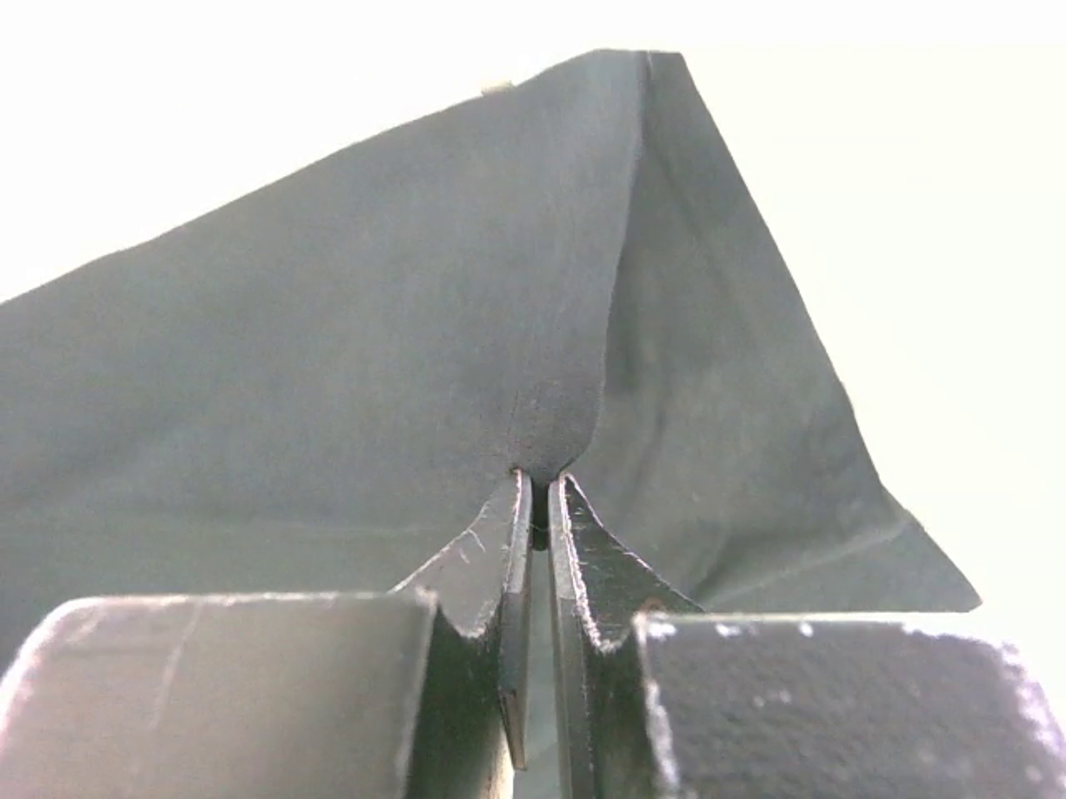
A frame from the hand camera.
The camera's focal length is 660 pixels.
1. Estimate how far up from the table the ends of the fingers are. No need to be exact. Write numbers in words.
Five inches.
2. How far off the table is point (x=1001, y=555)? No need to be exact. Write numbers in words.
Zero inches.
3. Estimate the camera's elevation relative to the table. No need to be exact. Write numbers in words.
Ten inches.
